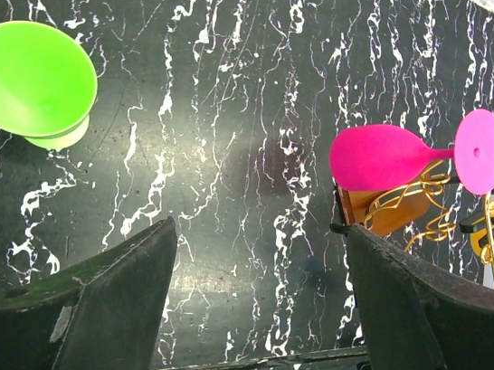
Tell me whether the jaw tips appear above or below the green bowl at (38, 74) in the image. Below
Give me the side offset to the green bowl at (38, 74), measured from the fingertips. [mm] 194 mm left
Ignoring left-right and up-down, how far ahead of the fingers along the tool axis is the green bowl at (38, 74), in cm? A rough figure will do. Around 18 cm
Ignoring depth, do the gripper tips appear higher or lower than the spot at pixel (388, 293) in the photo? Higher
